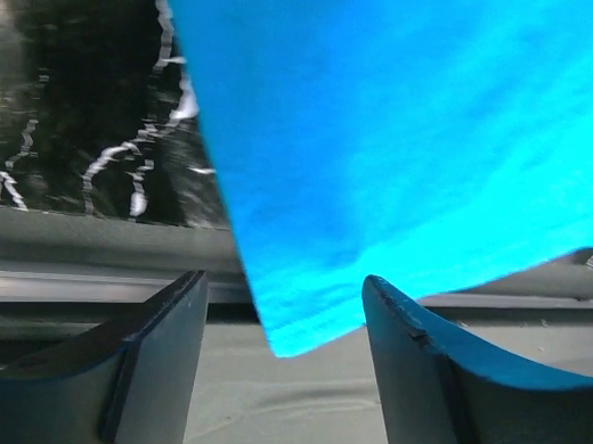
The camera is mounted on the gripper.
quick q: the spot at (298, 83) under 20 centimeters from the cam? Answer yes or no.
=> Yes.
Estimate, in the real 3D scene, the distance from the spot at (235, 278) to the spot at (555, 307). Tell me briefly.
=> Straight line: 18.8 centimeters.
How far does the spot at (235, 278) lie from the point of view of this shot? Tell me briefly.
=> Roughly 15.3 centimeters.
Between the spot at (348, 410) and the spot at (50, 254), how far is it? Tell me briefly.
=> Around 17.6 centimeters, point to point.
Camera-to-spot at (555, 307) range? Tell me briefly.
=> I'd say 24.3 centimeters.
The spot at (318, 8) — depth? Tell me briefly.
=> I'd say 9.9 centimeters.
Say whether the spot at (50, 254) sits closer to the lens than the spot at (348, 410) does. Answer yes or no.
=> Yes.
